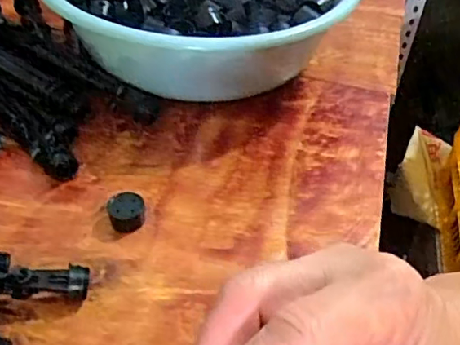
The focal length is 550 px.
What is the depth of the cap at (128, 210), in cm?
39.6
